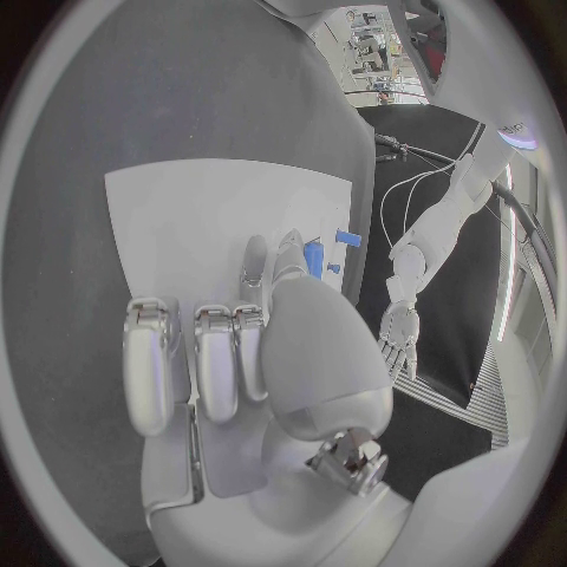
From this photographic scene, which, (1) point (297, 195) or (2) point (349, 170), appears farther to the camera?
(2) point (349, 170)

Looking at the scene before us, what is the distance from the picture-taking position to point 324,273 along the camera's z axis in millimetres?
270

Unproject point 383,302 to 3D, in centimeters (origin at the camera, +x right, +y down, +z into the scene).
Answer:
(61.5, 9.7, 81.3)

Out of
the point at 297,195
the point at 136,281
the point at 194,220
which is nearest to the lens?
the point at 136,281

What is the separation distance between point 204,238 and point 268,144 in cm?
9.4

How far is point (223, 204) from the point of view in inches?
4.32

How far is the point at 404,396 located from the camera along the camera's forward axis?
2.272ft

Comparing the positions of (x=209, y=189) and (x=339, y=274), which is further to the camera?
(x=339, y=274)

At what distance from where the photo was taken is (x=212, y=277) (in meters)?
0.114

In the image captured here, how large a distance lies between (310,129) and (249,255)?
16.3 cm

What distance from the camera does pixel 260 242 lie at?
0.464ft

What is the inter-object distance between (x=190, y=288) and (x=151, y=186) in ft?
0.197

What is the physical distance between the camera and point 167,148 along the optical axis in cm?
6.9

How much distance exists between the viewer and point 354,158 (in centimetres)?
32.4

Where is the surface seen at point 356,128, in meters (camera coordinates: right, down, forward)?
(0.198, -0.316, 0.305)

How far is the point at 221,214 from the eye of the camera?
0.110 m

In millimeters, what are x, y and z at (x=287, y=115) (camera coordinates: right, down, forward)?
(10, -146, 136)

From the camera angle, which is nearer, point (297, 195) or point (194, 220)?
point (194, 220)

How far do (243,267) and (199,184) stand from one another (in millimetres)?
64

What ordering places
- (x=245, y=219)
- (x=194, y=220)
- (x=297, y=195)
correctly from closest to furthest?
(x=194, y=220) < (x=245, y=219) < (x=297, y=195)

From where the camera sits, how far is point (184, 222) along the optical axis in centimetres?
9.0

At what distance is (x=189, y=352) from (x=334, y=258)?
0.911 ft

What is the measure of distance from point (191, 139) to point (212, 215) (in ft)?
0.149
